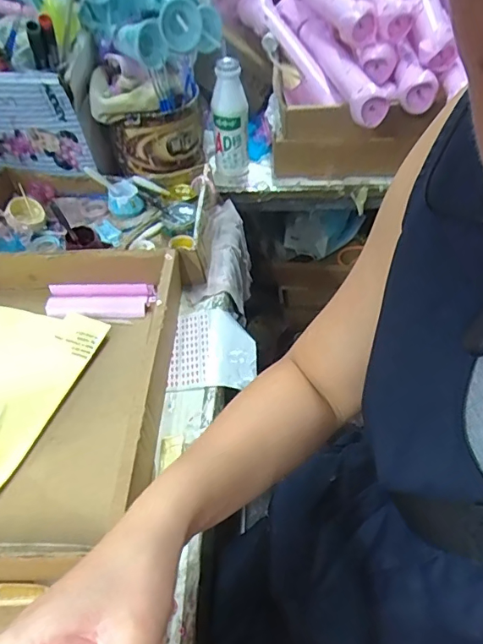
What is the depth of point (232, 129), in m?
0.646
